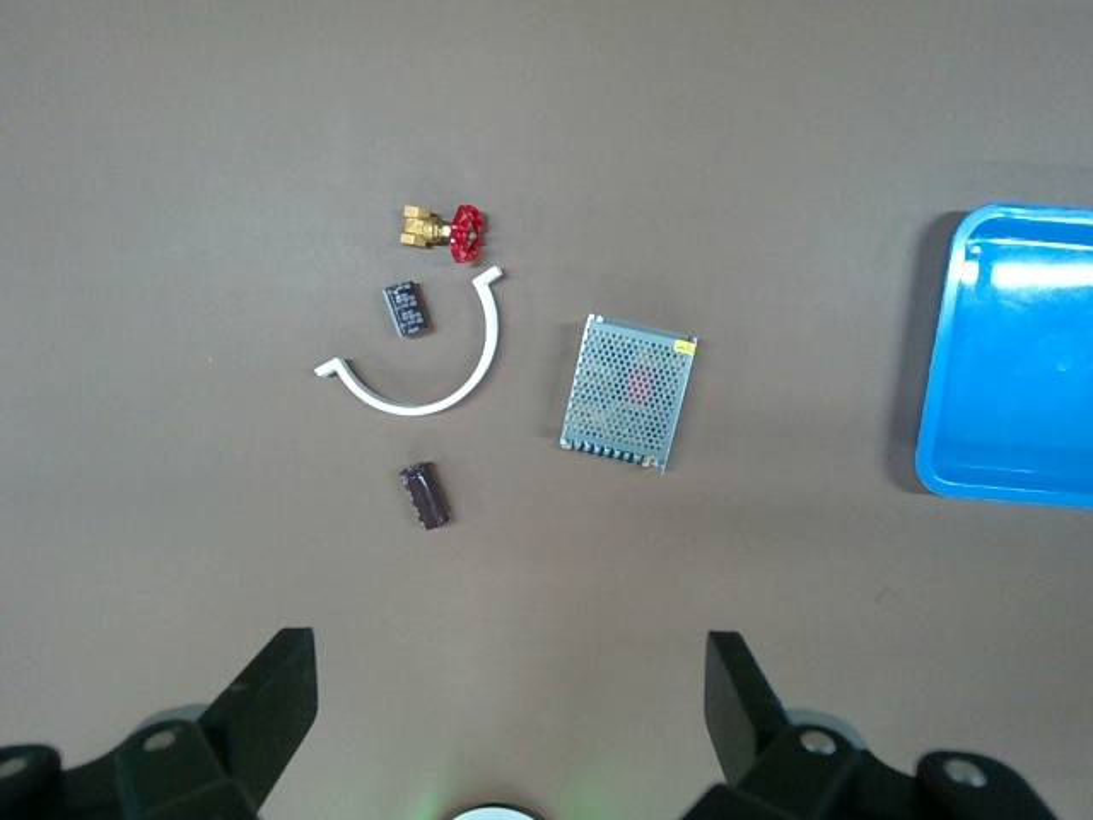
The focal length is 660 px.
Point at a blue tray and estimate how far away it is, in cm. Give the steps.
Position in the image: (1008, 414)
Edge pixels: (1004, 205), (1004, 499)
Size in the image = 499 − 205 = 294 px
Real size ≈ 26.3 cm
Depth = focal length × real size ÷ size in the image = 660 × 26.3 ÷ 294 = 59.0 cm
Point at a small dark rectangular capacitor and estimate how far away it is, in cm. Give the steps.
Position in the image: (419, 477)
Edge pixels: (415, 466), (436, 527)
Size in the image = √((436 − 415)² + (527 − 466)²) = 65 px
Real size ≈ 6.3 cm
Depth = focal length × real size ÷ size in the image = 660 × 6.3 ÷ 65 = 64.0 cm
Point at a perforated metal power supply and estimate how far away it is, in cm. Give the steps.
Position in the image: (632, 374)
Edge pixels: (613, 456), (643, 326)
Size in the image = √((643 − 613)² + (456 − 326)²) = 133 px
Real size ≈ 12.2 cm
Depth = focal length × real size ÷ size in the image = 660 × 12.2 ÷ 133 = 60.5 cm
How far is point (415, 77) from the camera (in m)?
0.600
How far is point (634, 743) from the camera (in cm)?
69.1
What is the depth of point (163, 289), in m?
0.638
